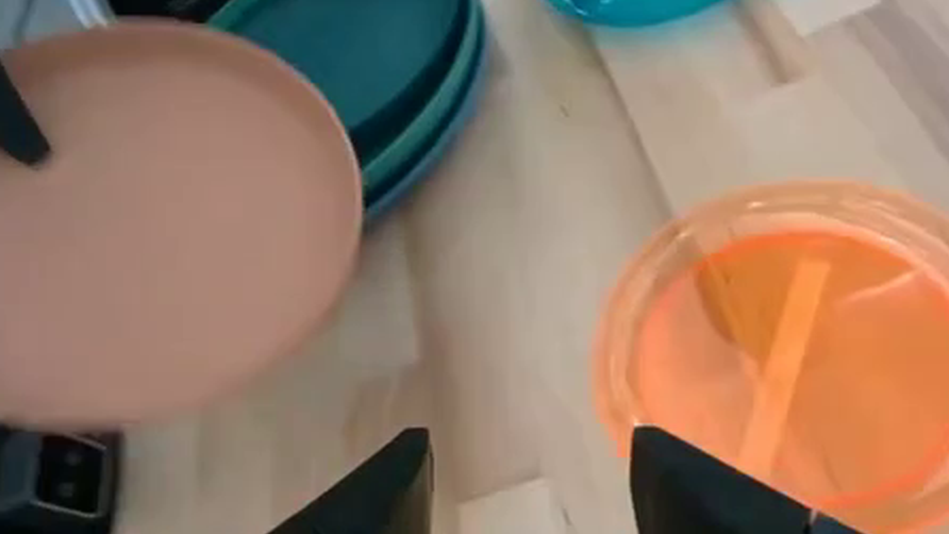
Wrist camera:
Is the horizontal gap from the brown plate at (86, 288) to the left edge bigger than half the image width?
no
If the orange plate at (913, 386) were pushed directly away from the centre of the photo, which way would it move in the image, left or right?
right
